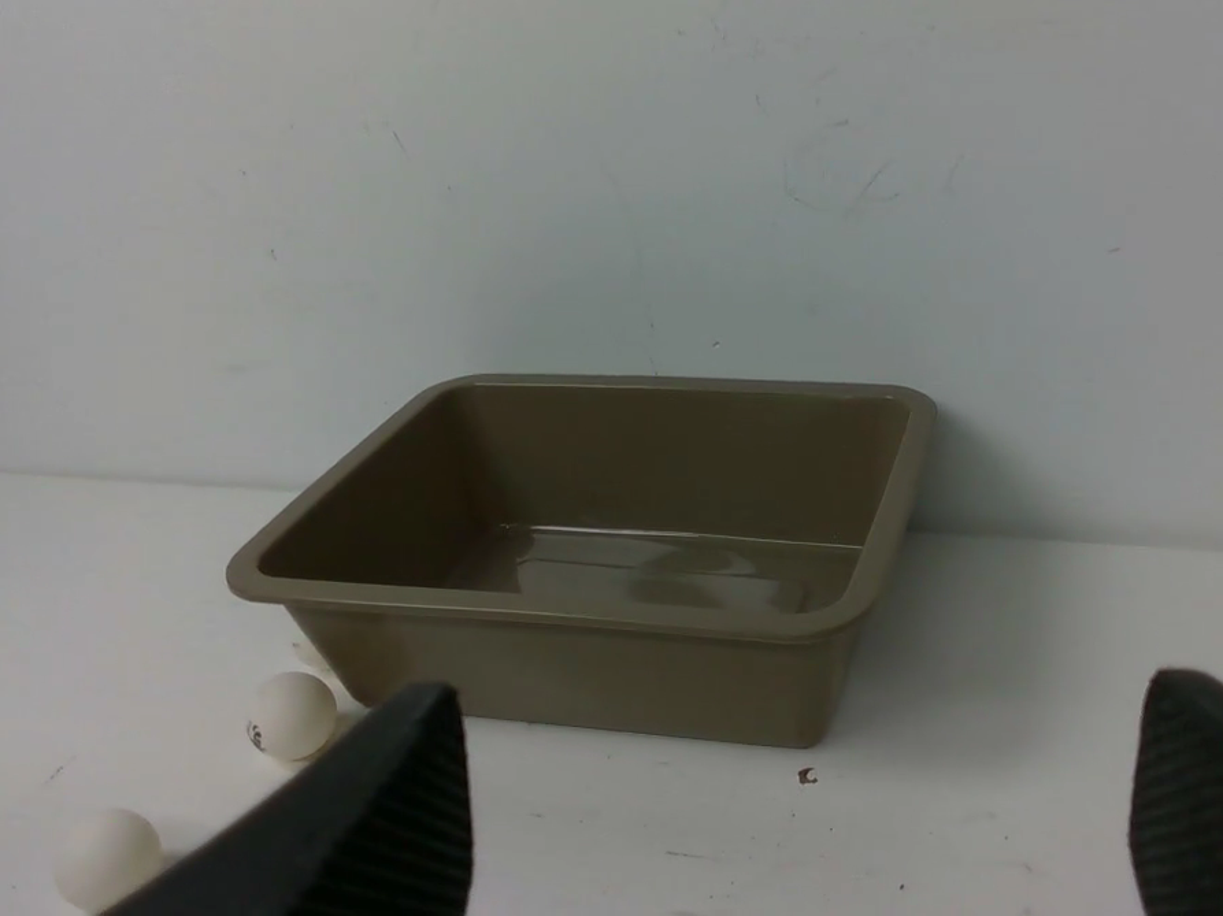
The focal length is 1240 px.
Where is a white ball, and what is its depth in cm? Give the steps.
Pixel: (289, 726)
Opposite edges: (280, 759), (305, 674)
Size in pixels = √((305 - 280)² + (759 - 674)²) = 89 px
True size ≈ 3.9 cm
Distance from the camera = focal length · true size / size in pixels = 1240 · 3.9 / 89 = 54.3 cm
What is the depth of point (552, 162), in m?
0.674
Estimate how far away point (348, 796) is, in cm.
9.2
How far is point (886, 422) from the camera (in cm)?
66.8
